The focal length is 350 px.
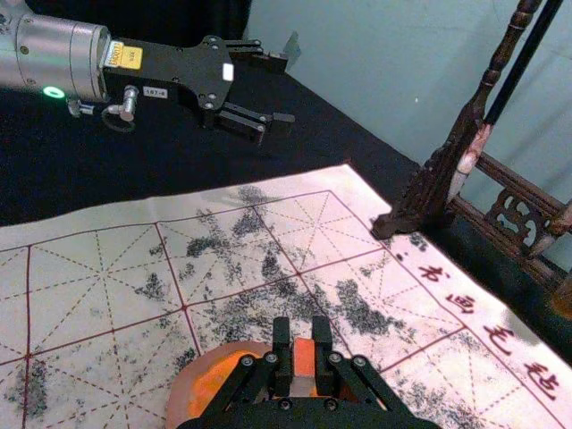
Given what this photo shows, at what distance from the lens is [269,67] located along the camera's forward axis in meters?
0.322

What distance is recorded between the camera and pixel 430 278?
0.317m

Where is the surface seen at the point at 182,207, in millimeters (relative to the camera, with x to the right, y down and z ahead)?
(-100, -7, 348)

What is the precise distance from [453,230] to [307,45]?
45.6 centimetres

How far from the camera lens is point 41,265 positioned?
10.64 inches

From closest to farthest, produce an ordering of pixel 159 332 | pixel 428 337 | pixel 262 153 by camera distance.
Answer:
pixel 159 332 < pixel 428 337 < pixel 262 153

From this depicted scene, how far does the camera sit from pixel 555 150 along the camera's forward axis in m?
0.342

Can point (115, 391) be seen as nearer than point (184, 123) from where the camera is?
Yes

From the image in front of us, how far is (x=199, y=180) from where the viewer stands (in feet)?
1.276

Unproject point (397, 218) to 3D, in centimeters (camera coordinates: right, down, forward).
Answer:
(11.0, 0.4, 34.2)

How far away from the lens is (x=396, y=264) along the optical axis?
0.326m

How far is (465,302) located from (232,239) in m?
0.210

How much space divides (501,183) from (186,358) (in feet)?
0.876

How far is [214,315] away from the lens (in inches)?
10.15

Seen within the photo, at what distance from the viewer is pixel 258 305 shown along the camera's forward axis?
272mm

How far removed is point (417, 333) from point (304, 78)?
1.798ft

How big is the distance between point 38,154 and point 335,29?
471 mm

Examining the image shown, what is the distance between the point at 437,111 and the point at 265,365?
1.347 feet

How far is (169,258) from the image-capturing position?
0.965 feet

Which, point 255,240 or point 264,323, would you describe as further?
point 255,240

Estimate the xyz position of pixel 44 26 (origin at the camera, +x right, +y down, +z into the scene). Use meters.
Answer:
(-0.166, -0.131, 0.242)

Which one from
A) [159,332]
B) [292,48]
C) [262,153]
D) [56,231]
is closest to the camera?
[159,332]
